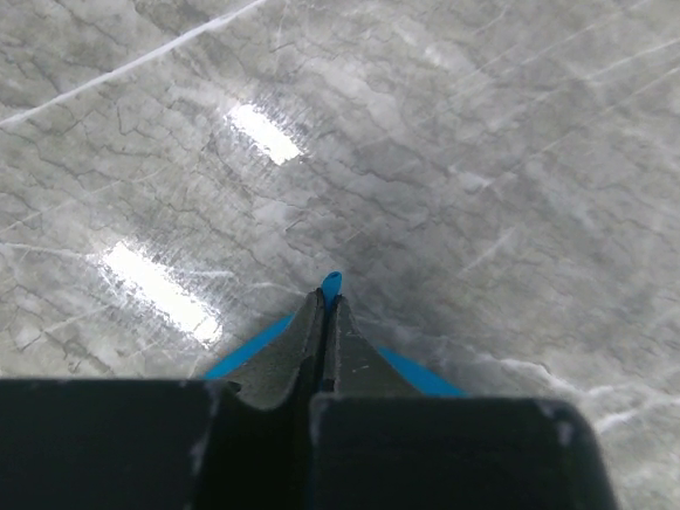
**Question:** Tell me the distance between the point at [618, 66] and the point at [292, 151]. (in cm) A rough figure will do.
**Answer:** Just about 13 cm.

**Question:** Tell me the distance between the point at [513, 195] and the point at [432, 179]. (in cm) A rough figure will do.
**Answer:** Just about 3 cm.

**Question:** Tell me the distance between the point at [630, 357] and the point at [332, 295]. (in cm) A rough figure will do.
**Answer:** Just about 13 cm.

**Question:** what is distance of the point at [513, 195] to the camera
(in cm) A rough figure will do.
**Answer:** Depth: 18 cm.

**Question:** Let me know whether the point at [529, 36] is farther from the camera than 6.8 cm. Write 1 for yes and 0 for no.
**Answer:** 1

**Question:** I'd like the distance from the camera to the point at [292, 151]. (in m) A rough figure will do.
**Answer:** It's 0.17 m away.

